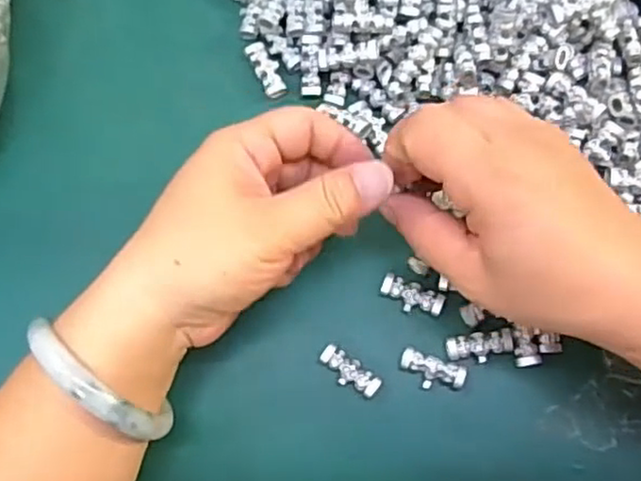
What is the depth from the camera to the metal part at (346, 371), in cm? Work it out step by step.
Edge pixels: (320, 353), (377, 392)
Physical size across the line of sight ≈ 3.2 cm
Apparent size = √((377 − 320)² + (392 − 353)²) = 69 px
Focal length ≈ 650 px
Depth = focal length × physical size ÷ apparent size = 650 × 3.2 ÷ 69 = 30.1 cm
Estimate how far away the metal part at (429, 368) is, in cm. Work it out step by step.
Edge pixels: (399, 361), (463, 385)
Physical size across the line of sight ≈ 3.1 cm
Apparent size = √((463 − 399)² + (385 − 361)²) = 68 px
Depth = focal length × physical size ÷ apparent size = 650 × 3.1 ÷ 68 = 29.6 cm
